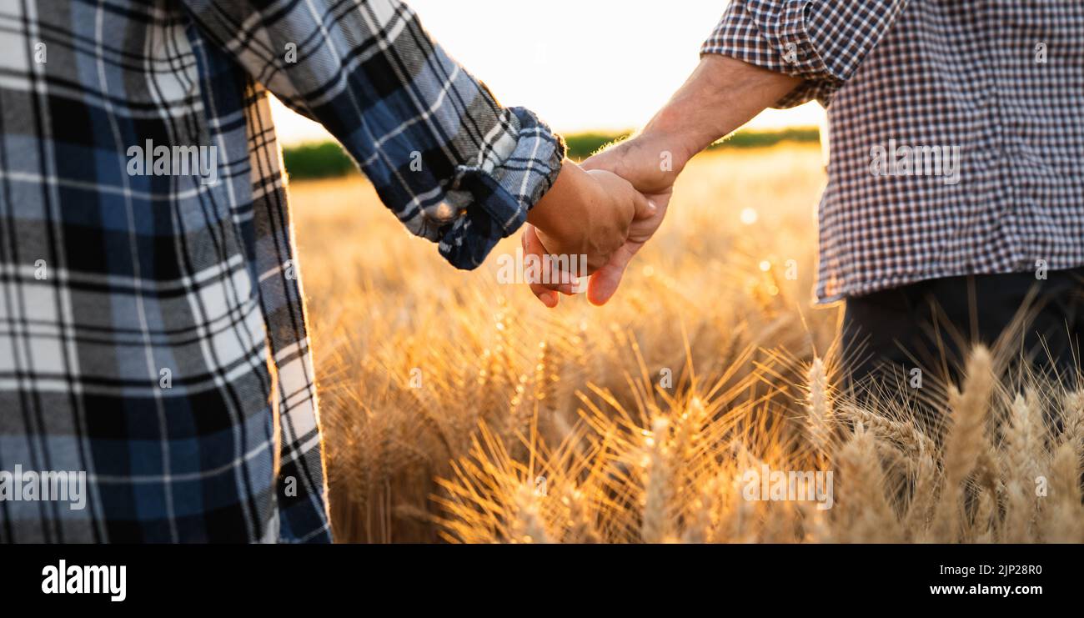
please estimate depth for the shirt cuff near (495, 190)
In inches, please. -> ~35.1in
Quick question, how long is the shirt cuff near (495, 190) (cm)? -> ~13.0cm
